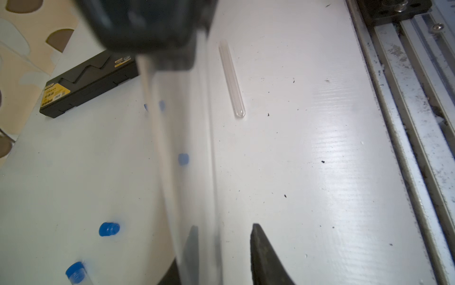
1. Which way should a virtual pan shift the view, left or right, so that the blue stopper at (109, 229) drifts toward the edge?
right
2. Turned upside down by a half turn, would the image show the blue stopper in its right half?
yes
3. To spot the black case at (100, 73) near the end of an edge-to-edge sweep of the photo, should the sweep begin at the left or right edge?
right
